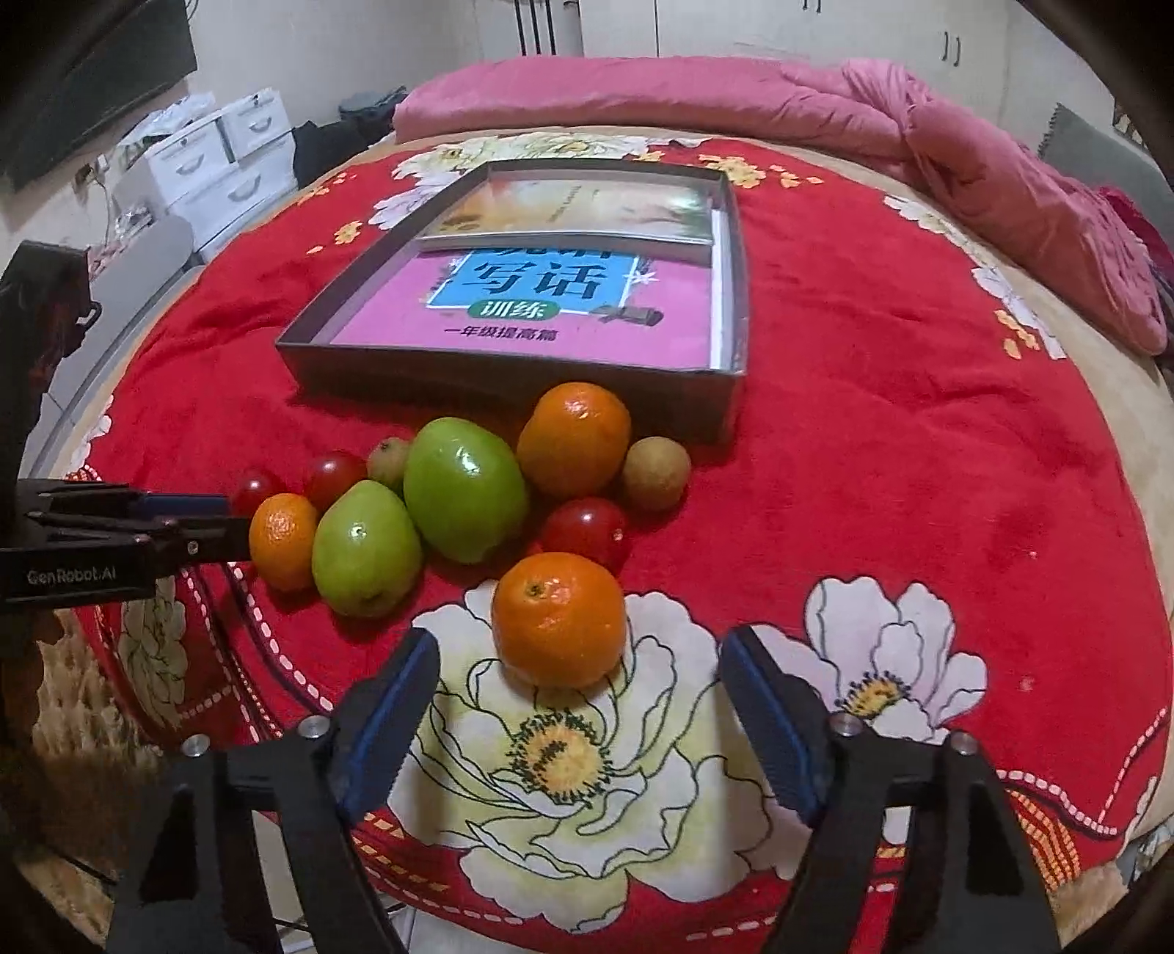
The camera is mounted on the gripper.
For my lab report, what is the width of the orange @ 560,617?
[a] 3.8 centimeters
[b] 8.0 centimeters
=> a
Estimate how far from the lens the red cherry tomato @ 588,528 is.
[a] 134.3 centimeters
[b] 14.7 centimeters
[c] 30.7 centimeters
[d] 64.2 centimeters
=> b
